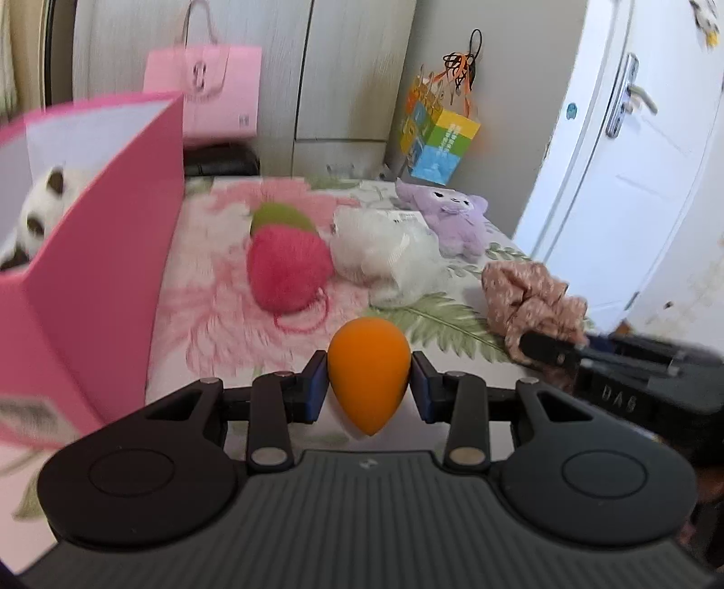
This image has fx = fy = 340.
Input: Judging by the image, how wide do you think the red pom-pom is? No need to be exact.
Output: Around 5 centimeters.
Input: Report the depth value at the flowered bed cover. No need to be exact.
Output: Around 22 centimeters.
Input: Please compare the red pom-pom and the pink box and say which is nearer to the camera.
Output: The pink box.
